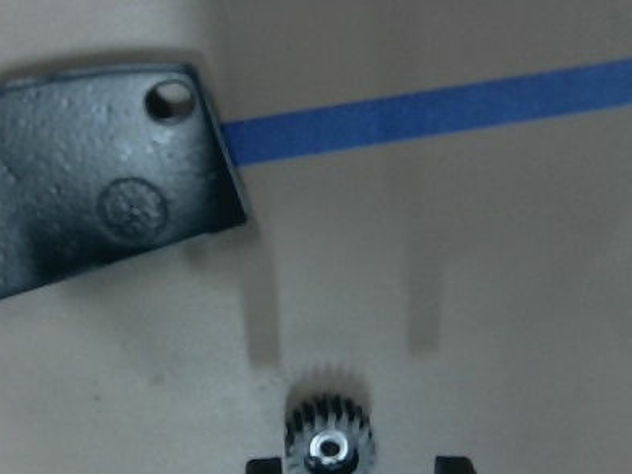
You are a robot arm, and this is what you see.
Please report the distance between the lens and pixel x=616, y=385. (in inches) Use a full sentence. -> In camera coordinates, pixel x=616, y=385 has a depth of 7.4 in.
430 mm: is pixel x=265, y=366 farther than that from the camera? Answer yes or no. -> No
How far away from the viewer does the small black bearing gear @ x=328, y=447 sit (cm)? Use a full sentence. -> From where the picture was taken, the small black bearing gear @ x=328, y=447 is about 18.7 cm away.
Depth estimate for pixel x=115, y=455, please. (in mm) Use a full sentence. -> The estimated depth of pixel x=115, y=455 from the camera is 183 mm.
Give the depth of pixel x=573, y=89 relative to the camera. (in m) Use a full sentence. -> In camera coordinates, pixel x=573, y=89 has a depth of 0.158 m.
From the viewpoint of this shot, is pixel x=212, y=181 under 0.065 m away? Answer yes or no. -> No
